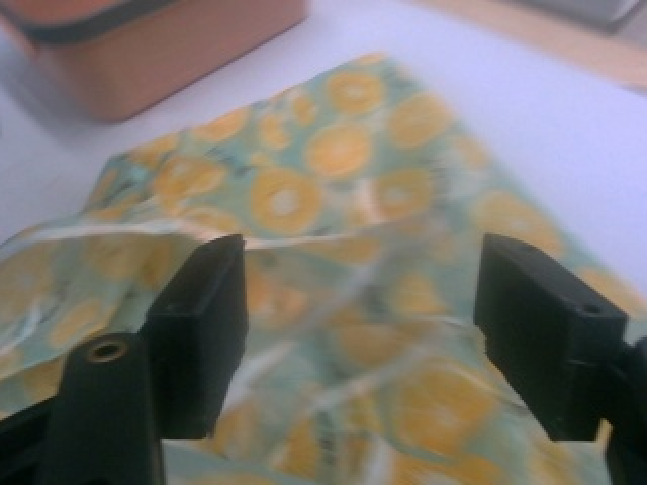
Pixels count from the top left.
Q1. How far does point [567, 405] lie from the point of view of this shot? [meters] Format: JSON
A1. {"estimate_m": 0.071}

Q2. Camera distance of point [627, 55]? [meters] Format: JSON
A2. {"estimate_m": 0.400}

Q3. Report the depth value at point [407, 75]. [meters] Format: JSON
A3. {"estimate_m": 0.339}

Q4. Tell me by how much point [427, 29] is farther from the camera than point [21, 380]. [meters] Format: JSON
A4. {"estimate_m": 0.198}

